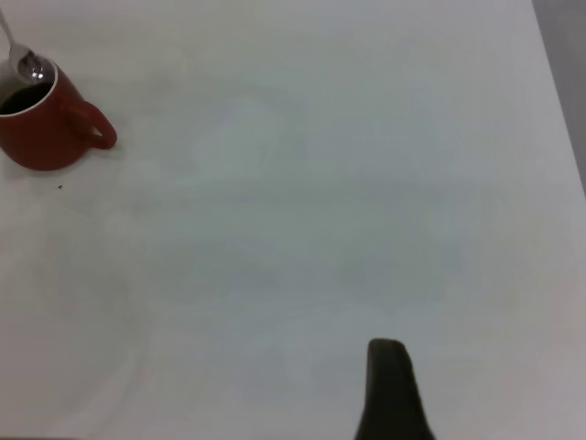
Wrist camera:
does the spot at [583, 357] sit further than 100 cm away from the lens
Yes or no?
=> no
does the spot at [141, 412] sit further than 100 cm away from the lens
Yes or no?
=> no
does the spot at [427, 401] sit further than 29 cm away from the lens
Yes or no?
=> yes
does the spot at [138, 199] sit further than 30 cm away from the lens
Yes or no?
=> yes
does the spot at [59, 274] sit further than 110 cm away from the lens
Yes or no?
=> no
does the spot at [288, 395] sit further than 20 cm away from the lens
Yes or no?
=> yes
